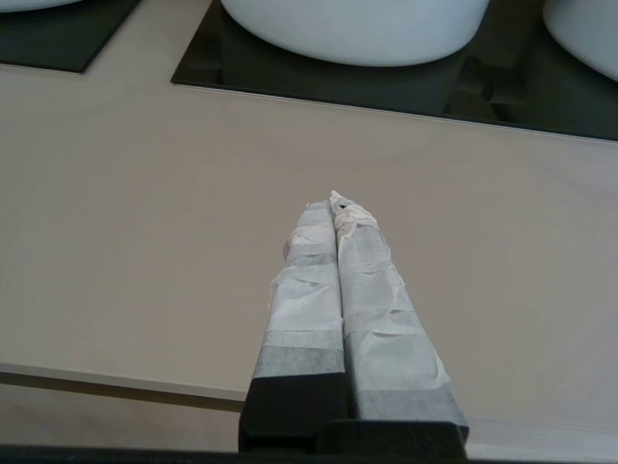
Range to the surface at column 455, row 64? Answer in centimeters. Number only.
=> 42.1
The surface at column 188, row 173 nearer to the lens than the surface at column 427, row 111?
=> yes
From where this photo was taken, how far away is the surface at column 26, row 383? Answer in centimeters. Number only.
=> 21.6
